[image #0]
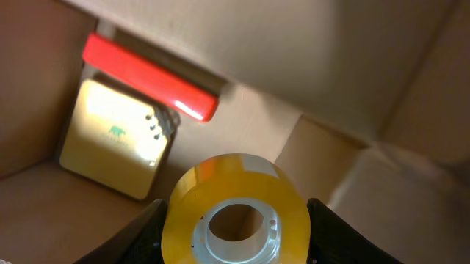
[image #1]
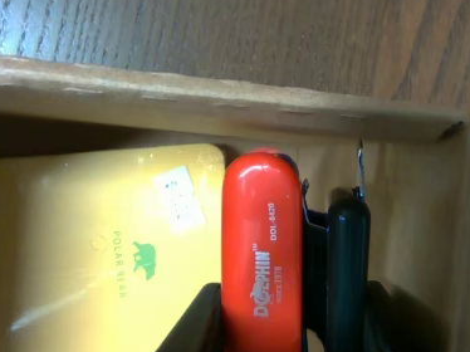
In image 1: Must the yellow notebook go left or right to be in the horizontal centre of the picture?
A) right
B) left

A

